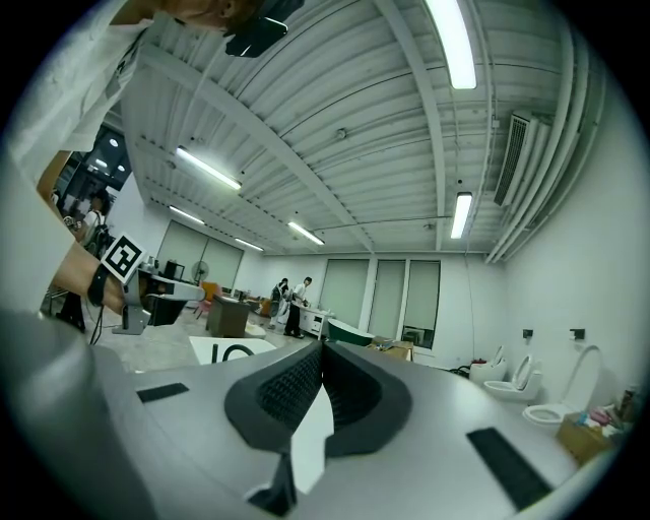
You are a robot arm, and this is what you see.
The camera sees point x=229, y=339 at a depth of 1204 mm.
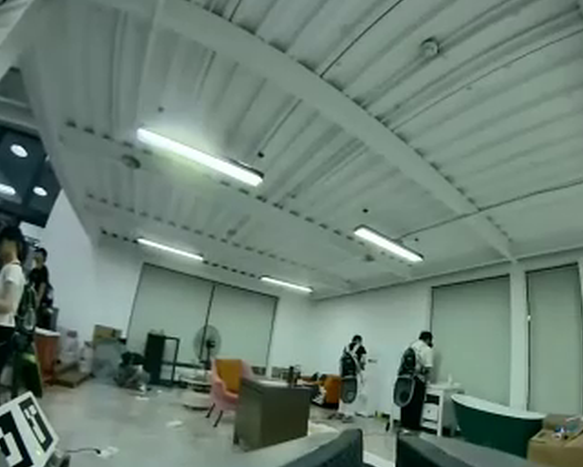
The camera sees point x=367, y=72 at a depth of 1865 mm.
